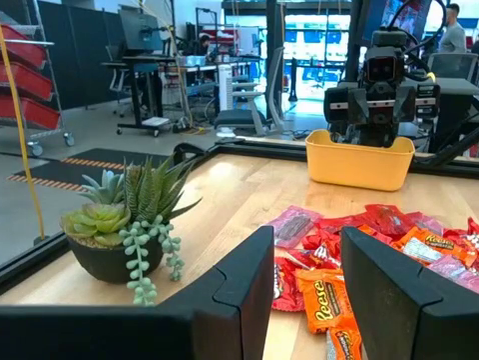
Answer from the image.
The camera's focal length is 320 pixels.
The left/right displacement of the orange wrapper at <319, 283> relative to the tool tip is 24 millimeters to the right.
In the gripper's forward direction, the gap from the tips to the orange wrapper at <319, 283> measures 165 millimeters.
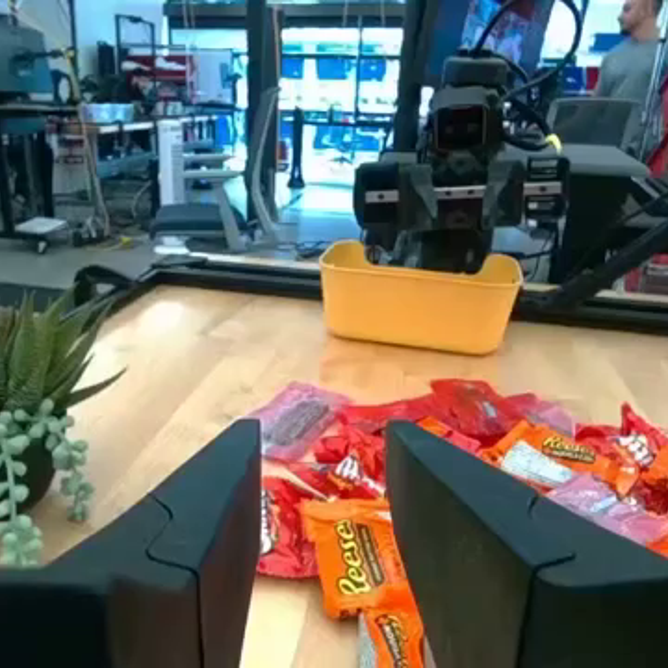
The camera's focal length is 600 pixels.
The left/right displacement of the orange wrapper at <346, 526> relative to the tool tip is 24 millimeters to the right.
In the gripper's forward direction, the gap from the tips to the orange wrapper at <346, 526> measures 165 millimeters.
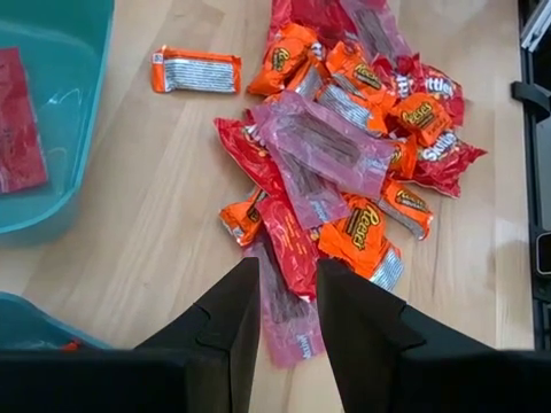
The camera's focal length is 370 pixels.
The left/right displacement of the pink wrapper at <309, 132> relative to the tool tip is 30 millimeters to the right.
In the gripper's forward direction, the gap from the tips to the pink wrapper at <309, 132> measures 218 millimeters.
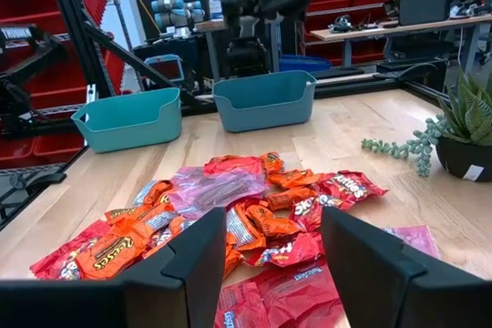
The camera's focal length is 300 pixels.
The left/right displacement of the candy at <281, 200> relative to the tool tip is 27 millimeters to the right.
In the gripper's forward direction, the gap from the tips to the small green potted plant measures 209 millimeters.
